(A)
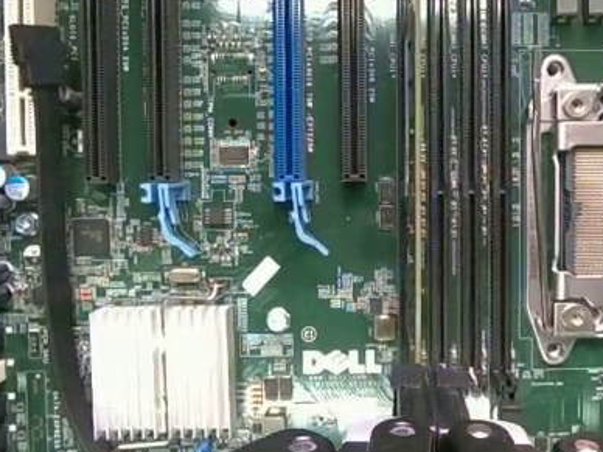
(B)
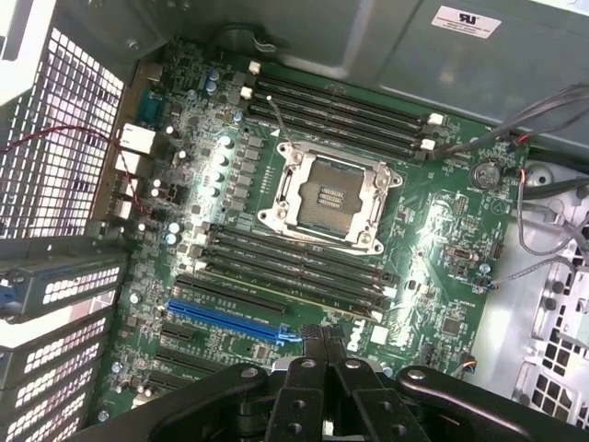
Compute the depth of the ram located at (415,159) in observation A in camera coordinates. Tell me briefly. Looks like 19.4 cm.
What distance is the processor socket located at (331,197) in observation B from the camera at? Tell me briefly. Somewhere near 28.7 cm.
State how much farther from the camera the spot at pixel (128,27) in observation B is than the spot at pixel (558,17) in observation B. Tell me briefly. That's about 4.7 cm.
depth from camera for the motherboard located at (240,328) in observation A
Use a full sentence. The camera is 20.9 cm from the motherboard located at (240,328) in observation A.
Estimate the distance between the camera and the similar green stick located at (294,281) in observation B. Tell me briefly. Around 28.9 cm.
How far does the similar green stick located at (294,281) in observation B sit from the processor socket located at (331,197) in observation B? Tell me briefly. Just about 7.3 cm.
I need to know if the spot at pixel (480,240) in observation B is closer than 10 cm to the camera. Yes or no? no
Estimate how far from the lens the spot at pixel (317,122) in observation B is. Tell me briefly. It's 28.7 cm away.
